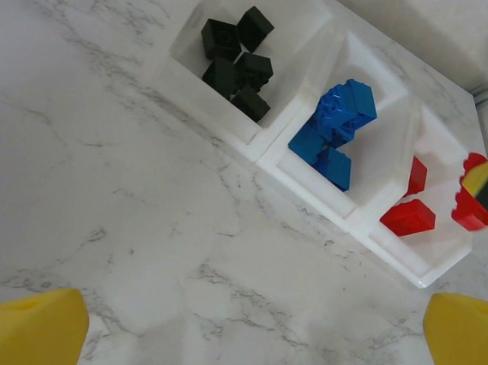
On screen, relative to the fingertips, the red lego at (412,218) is higher.
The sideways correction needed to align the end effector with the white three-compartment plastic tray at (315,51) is 5 centimeters right.
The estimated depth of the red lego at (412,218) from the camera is 35 centimeters.
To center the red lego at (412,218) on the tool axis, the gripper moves 16 centimeters right and 11 centimeters down.
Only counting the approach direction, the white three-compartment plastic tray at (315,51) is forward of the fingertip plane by 28 centimeters.
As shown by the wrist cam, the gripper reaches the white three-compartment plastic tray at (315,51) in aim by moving up.
